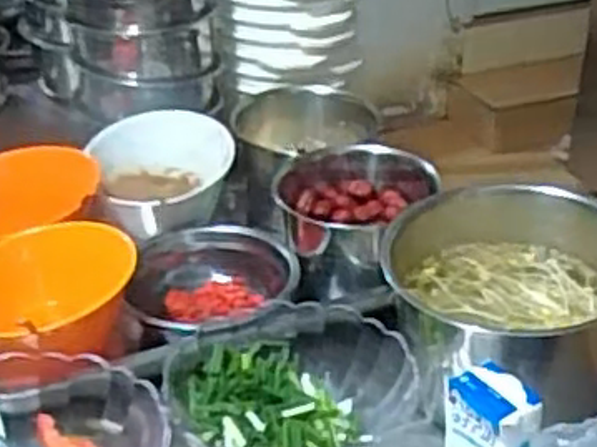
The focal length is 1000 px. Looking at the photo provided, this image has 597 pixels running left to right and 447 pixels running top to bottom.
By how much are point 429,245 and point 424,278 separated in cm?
5.7

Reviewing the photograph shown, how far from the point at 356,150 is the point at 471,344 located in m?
0.288

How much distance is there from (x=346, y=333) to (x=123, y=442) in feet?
0.748

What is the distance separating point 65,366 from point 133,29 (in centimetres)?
44.7

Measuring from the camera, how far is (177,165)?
1130mm

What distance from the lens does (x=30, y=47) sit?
150.7cm

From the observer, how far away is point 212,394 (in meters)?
0.816

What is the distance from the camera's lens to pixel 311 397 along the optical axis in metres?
0.839

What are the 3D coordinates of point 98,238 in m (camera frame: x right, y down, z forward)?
(-0.177, 0.015, 0.927)

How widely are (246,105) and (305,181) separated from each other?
20.8 centimetres

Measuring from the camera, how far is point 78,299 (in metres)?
0.933

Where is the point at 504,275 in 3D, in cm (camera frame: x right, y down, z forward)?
(18.7, 4.6, 88.3)

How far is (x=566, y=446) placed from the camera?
2.084 feet

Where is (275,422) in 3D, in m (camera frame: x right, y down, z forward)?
(-0.018, 0.164, 0.814)

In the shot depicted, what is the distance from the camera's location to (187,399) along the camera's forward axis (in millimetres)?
813

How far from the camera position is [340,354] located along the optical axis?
3.069ft

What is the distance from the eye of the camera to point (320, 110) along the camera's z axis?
1218 mm

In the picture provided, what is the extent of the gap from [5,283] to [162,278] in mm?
141
